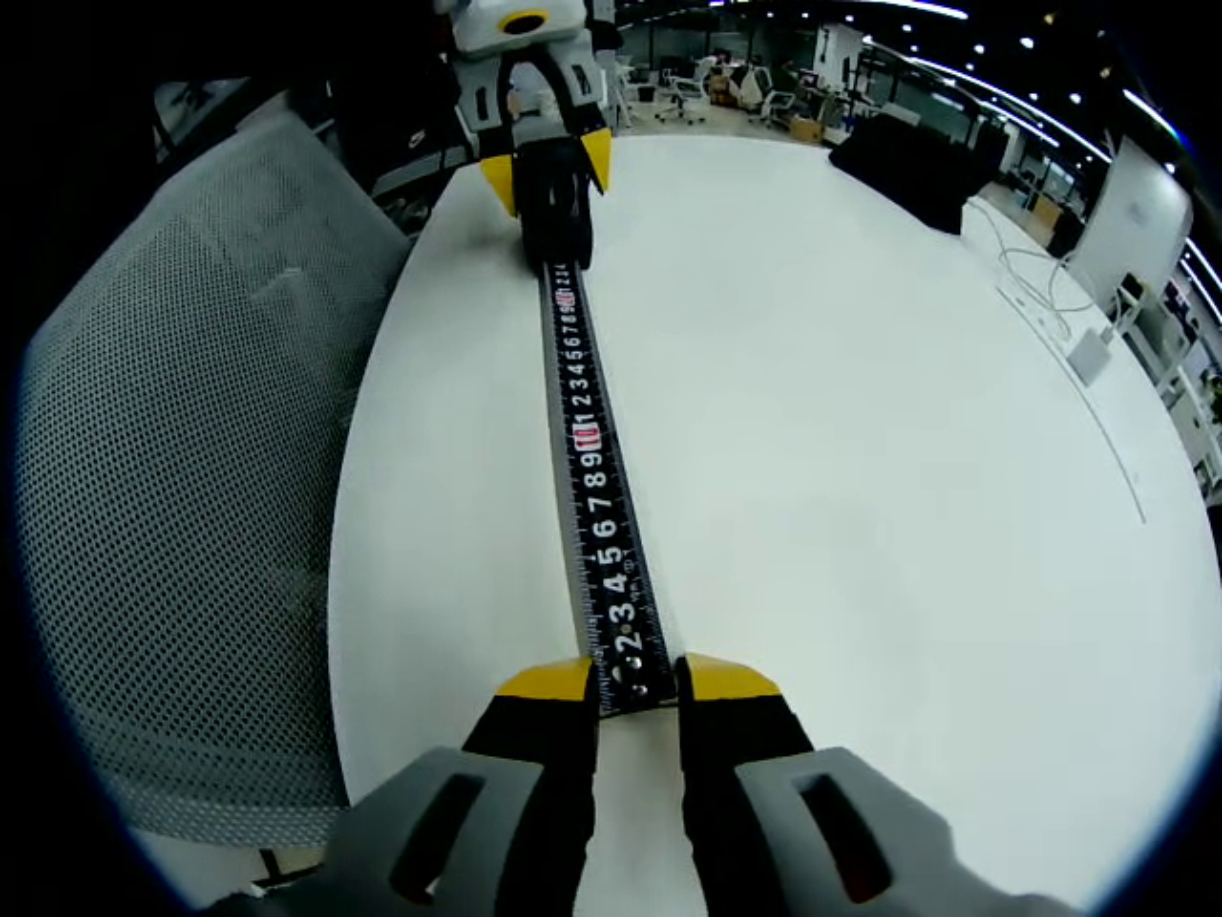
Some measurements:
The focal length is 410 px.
### How wide is the tape measure at pixel (604,554), so I know how far to open the claw, in mm? Digits only.
28

### Estimate how far from the lens the tape measure at pixel (604,554) is. Use mm. Digits only.
142

